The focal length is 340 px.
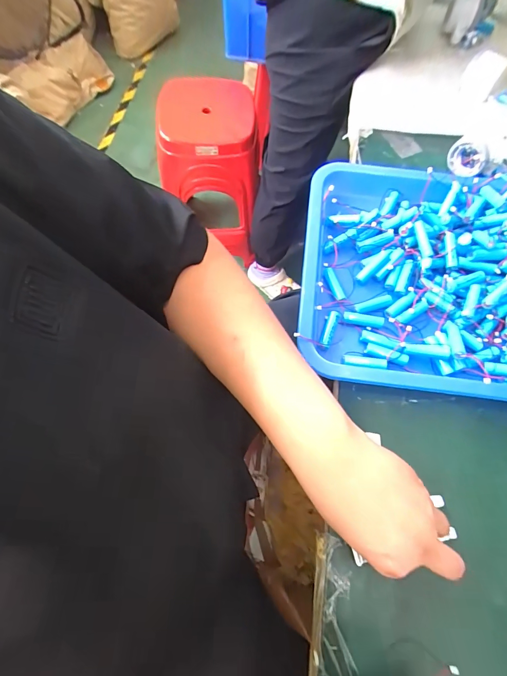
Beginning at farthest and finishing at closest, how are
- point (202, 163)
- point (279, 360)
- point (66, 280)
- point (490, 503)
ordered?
point (202, 163), point (490, 503), point (279, 360), point (66, 280)

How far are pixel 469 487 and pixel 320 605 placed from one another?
197 mm

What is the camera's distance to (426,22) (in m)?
0.633

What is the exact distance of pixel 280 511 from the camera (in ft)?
2.476

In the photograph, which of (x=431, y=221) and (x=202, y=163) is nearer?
(x=431, y=221)

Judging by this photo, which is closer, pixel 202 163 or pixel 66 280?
pixel 66 280

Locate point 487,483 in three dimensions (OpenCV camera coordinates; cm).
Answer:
(25.1, 15.6, 36.2)

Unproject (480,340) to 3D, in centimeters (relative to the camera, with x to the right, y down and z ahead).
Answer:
(27.2, 0.3, 40.3)

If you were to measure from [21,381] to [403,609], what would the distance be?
0.379 meters

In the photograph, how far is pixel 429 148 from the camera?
526mm

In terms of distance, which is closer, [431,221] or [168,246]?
[168,246]

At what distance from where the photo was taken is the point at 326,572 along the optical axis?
12.87 inches

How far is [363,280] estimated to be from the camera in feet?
1.441

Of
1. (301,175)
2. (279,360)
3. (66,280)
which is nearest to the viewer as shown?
(66,280)

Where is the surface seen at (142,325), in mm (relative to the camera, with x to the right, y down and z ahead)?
(-83, -9, 254)

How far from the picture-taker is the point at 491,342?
15.85 inches

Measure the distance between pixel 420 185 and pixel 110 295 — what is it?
0.450m

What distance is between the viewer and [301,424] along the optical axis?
0.272 m

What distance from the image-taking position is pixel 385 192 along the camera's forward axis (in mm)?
475

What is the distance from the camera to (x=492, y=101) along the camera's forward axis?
554mm

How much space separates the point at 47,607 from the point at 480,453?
414mm

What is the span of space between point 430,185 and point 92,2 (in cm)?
252.1
